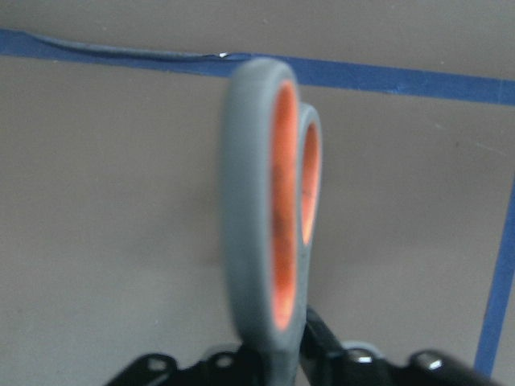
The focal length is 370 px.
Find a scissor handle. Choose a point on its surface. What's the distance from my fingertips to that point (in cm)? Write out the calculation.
Where the fingertips would meet: pixel (286, 328), depth ~ 16.0 cm
Scissor handle: pixel (270, 137), depth ~ 13.0 cm
Forward = object depth - fingertip depth = 13.0 - 16.0 = -3.0 cm
Right of the fingertips ~ -0.8 cm
Down from the fingertips ~ -7.8 cm
Distance = sqrt(forward**2 + right**2 + down**2) = sqrt((-3.0)**2 + (-0.8)**2 + (-7.8)**2) = 8.4 cm
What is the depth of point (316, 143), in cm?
15.1
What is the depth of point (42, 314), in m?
0.16
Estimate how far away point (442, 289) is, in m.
0.17
